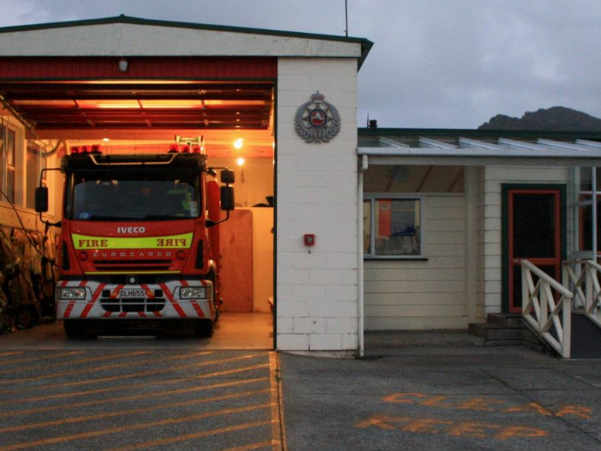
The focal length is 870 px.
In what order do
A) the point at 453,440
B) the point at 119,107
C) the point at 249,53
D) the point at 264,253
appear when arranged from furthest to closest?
the point at 264,253
the point at 119,107
the point at 249,53
the point at 453,440

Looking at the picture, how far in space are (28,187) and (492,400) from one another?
409 inches

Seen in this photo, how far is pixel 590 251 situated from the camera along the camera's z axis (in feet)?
45.6

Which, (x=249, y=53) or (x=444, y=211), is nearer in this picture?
(x=249, y=53)

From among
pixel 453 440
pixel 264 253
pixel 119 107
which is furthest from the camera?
pixel 264 253

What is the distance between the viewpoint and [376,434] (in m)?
7.78

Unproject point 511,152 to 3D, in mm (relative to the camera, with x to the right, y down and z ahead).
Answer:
(2819, -971, 11509)

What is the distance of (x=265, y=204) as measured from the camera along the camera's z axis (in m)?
18.3

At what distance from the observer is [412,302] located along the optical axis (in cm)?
1484

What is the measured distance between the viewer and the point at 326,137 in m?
11.9

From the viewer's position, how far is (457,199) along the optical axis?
15.0 metres

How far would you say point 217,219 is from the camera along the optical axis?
1398 cm

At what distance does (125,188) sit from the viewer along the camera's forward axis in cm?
1266

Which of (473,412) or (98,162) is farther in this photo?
(98,162)

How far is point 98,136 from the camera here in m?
16.3

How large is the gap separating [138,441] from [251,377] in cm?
288

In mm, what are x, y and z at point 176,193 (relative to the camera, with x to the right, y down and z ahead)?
(-1797, -459, 12679)

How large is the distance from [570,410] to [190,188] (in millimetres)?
6331

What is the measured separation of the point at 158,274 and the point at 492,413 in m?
5.57

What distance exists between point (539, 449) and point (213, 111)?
30.0 feet

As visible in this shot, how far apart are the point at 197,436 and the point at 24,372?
3.62 m

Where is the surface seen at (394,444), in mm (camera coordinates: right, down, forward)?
(809, 1884, 7455)

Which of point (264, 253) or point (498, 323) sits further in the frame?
point (264, 253)
